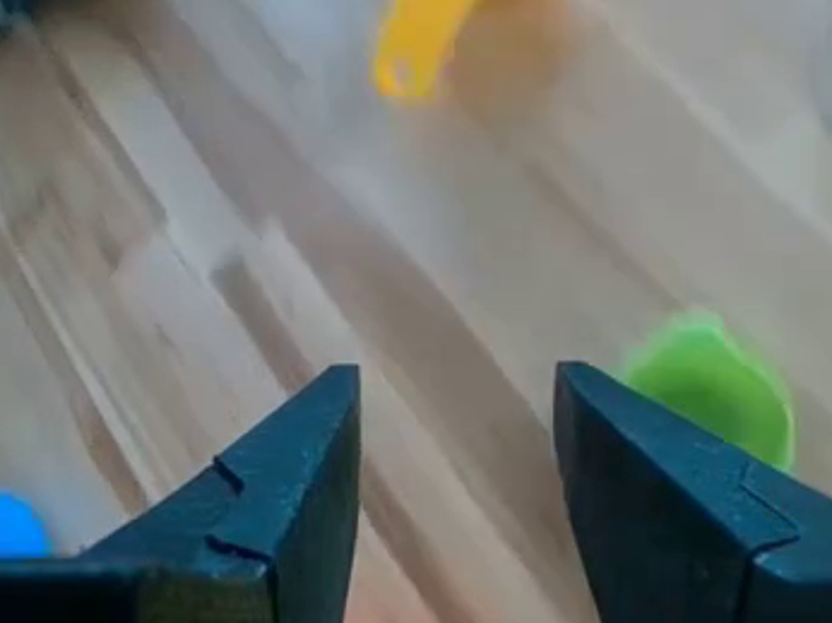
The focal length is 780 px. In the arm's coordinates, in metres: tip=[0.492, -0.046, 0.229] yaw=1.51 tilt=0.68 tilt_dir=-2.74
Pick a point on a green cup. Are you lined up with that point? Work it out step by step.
Green cup: at (696, 371)
Where the gripper would land if lowered straight down: (612, 431)
Gap right in the image ≈ 0.034 m
Gap up in the image ≈ 0.022 m
Image right, in the arm's axes = (cos(yaw), sin(yaw)) = (cos(1.51), sin(1.51)) = (0.061, 0.998)
Image up, in the arm's axes = (-sin(yaw), cos(yaw)) = (-0.998, 0.061)
Move = gap right × image right + gap up × image up = 0.034 × (0.061, 0.998) + 0.022 × (-0.998, 0.061) = (-0.020, 0.035) m
Target = tip + move = (0.492, -0.046) + (-0.020, 0.035) = (0.472, -0.011) m
Distance to move = √((-0.020)² + 0.035²) = 0.040 m
Lined up (within 0.02 m)? 0.040 ≥ 0.02, so no
